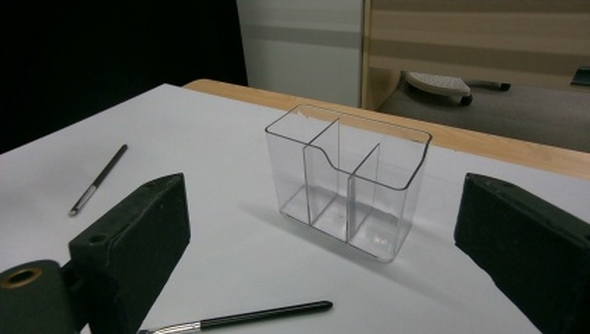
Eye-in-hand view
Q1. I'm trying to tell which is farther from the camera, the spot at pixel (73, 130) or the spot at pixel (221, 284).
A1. The spot at pixel (73, 130)

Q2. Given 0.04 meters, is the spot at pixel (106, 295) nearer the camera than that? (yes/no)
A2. No

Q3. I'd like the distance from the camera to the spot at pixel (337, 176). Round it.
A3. 0.24 meters

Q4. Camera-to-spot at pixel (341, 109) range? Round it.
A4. 0.55 meters

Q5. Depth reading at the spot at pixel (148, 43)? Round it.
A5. 1.30 meters

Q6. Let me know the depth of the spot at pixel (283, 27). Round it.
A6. 1.59 meters

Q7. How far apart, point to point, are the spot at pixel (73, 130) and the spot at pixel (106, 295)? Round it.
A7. 0.60 meters

